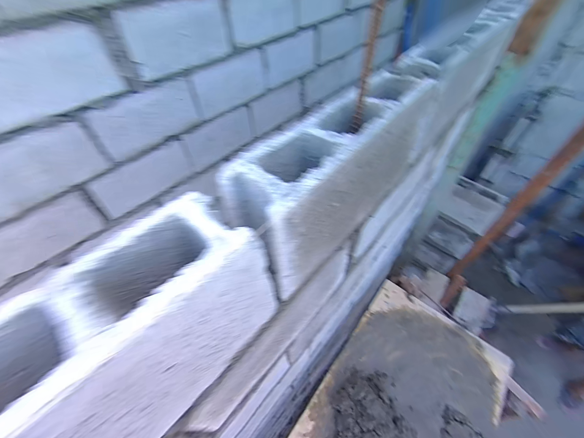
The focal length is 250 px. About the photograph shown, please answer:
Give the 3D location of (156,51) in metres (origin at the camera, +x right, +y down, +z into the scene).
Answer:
(-0.489, -0.606, 0.907)

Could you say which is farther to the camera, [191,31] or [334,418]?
[191,31]

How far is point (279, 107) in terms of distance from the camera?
1501 mm

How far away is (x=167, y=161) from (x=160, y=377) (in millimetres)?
1057

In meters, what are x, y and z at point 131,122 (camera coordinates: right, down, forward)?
(-0.608, -0.365, 0.948)

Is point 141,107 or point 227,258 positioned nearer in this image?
point 227,258

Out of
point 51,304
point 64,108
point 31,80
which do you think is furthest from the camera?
point 64,108

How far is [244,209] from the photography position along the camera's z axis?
305mm

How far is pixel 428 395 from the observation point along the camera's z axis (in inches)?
36.43

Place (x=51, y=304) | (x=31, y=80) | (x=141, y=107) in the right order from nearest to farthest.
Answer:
(x=51, y=304) → (x=31, y=80) → (x=141, y=107)

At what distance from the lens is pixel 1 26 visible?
62.9 cm

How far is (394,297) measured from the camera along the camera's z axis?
1.151m

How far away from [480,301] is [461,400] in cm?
45.4

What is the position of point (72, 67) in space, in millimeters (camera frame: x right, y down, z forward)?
(-671, -464, 765)

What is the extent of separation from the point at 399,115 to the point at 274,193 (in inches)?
9.58

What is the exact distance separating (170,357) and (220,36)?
4.023 feet

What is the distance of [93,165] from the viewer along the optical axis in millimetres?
923

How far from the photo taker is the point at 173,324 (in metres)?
0.194

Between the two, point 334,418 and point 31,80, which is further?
point 334,418

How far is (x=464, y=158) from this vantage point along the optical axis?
1080 mm

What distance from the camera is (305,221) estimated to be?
0.289 metres

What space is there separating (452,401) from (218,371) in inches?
40.61

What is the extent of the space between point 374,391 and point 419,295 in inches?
19.68
